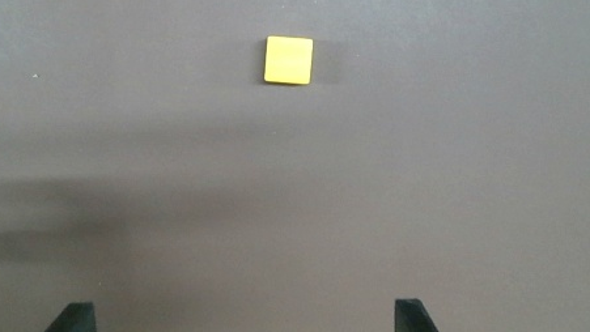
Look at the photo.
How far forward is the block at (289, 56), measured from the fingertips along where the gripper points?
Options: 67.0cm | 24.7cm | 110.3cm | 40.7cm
40.7cm
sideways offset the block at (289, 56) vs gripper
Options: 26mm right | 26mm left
26mm right
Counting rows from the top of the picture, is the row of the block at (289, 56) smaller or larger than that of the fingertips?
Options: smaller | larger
smaller
